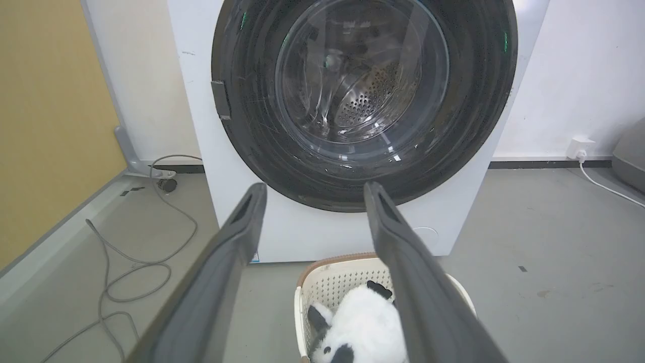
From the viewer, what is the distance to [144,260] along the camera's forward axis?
71.2 cm

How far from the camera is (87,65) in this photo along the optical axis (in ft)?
2.609

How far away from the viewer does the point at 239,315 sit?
1.907 feet

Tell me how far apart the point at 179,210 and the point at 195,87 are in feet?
2.088

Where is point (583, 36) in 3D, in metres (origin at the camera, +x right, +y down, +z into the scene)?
(1.027, -0.548, 0.884)

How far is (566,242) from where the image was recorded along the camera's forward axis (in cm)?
77.8

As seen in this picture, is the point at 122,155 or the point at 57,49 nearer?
the point at 57,49

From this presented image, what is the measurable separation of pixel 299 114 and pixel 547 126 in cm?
123.4

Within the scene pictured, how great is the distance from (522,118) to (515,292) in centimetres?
79.4

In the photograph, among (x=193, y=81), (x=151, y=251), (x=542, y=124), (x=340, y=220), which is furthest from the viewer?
(x=542, y=124)

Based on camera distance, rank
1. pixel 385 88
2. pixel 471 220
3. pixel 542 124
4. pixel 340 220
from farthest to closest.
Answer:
pixel 542 124
pixel 471 220
pixel 340 220
pixel 385 88

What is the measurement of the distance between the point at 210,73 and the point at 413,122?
15.72 inches

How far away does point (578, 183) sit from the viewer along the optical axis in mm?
1071

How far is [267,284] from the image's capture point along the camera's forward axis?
0.654 metres

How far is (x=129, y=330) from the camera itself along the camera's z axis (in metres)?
0.544

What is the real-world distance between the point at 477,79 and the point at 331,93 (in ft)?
0.864

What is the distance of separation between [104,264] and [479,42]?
1059 mm

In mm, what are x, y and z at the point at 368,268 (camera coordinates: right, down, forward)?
(105, 208, 553)

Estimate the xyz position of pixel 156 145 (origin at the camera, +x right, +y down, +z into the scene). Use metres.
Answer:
(-0.712, -0.133, 1.053)

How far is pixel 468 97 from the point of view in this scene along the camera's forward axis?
1.429 feet

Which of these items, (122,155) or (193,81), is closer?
(193,81)

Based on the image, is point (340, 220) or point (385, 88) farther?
point (340, 220)

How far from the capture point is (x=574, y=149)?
1134 millimetres
